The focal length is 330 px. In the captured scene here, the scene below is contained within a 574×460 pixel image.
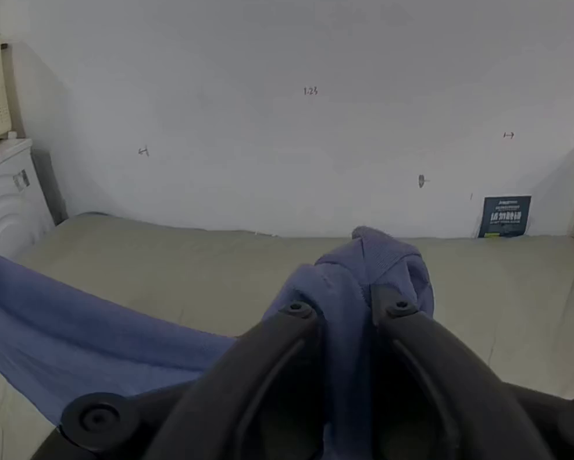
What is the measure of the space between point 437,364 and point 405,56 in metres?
0.902

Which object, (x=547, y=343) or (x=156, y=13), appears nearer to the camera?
(x=547, y=343)

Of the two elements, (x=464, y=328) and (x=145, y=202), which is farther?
(x=145, y=202)

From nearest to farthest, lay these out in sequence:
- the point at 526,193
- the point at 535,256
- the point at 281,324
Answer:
the point at 281,324 < the point at 535,256 < the point at 526,193

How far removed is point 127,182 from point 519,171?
1439 millimetres

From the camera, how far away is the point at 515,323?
64.2cm

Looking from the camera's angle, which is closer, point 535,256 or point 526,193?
point 535,256

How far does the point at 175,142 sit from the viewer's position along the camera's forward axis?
1.093 meters

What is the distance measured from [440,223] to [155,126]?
1036 millimetres

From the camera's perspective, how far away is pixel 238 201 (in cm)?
115.3

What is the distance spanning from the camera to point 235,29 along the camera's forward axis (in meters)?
0.839

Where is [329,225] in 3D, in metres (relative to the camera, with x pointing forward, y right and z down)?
(1.116, 0.142, -0.016)

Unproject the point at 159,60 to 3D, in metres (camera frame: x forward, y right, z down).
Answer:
(0.946, -0.443, -0.522)

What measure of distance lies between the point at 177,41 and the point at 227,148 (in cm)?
38.5

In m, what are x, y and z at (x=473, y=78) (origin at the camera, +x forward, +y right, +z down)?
(0.747, 0.518, -0.408)

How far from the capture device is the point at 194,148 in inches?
42.70

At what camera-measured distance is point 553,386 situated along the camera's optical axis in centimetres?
48.1

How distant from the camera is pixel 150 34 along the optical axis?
906 millimetres

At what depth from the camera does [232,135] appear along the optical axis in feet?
3.362

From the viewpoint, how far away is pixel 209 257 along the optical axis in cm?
105.0

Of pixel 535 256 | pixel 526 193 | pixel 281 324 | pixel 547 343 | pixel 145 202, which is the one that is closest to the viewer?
pixel 281 324

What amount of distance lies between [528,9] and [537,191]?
59.7 centimetres

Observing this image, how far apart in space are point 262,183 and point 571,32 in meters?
1.101
